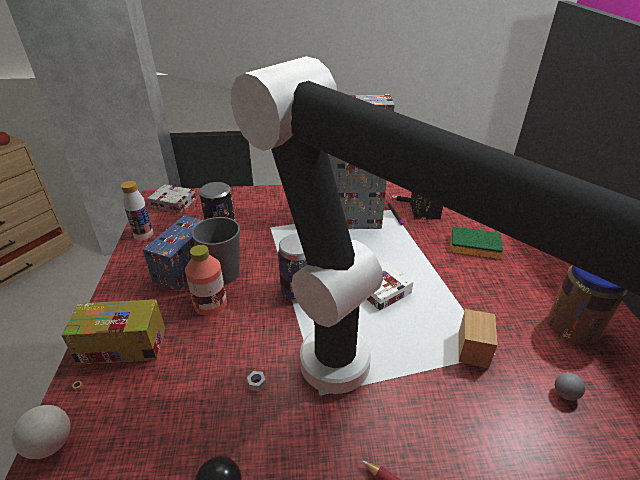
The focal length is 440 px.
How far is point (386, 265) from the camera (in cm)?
86.6
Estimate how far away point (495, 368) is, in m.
0.707
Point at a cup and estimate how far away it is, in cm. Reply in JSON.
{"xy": [222, 250], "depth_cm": 80.4}
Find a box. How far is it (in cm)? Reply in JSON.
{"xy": [171, 253], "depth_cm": 81.1}
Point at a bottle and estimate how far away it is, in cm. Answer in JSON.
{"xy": [136, 211], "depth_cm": 94.1}
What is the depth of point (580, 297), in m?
0.696
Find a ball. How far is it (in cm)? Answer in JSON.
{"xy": [569, 386], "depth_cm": 64.1}
